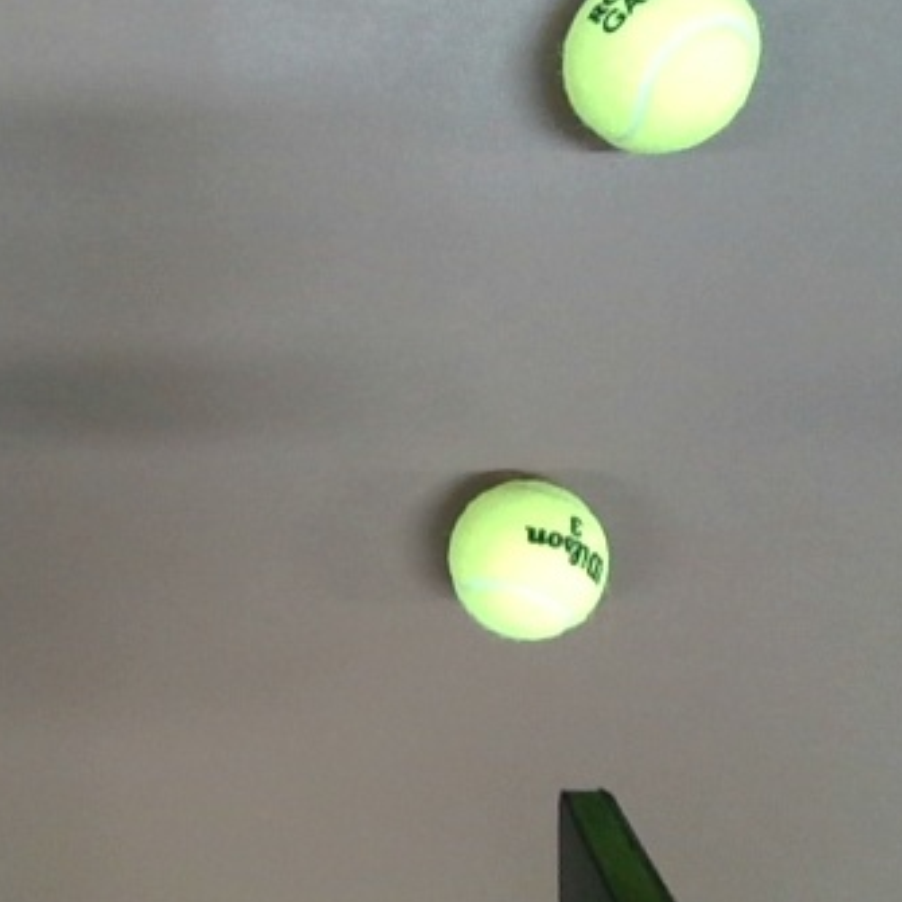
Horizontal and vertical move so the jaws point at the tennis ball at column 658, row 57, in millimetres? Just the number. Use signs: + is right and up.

(128, 165)

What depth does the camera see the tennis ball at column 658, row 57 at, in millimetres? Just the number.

355

